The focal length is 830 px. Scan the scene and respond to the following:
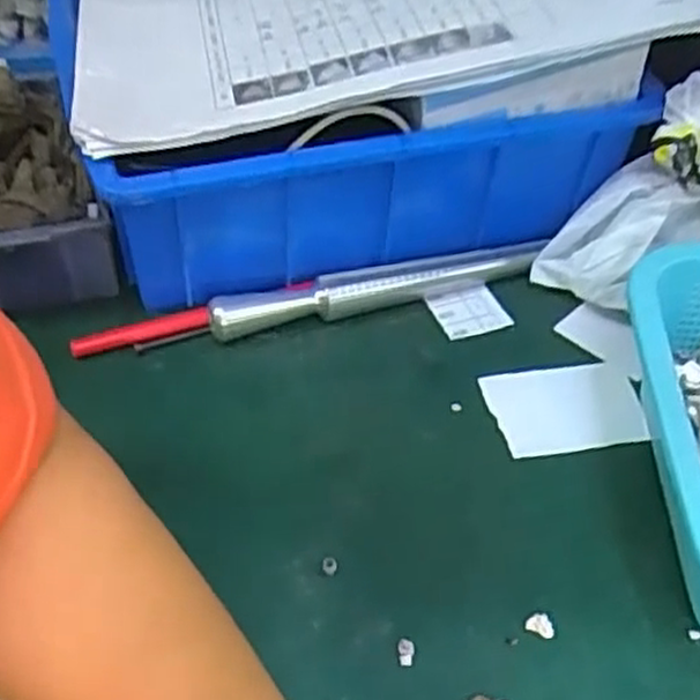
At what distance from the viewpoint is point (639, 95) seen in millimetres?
458

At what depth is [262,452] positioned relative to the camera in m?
0.398

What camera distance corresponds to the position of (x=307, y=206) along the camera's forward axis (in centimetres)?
46.0

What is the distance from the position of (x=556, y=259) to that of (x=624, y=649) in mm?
218

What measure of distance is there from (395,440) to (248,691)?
0.182 m

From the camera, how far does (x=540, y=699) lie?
0.317m

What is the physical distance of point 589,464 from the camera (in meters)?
0.406

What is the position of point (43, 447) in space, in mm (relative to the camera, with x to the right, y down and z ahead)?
(-99, 32, 261)

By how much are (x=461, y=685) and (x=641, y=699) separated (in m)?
0.074

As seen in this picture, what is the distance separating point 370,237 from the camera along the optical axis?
0.506 m

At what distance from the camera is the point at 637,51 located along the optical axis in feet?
1.439

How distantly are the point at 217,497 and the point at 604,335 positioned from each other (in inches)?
8.97

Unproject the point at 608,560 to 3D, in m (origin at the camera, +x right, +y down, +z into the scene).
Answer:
(0.115, 0.096, 0.366)

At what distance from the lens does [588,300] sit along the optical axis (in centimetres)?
46.5

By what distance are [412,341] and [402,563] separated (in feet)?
0.444

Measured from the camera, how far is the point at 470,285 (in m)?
0.485

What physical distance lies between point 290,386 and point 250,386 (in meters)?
0.021

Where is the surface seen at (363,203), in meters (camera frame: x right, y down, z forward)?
(0.006, -0.072, 0.468)
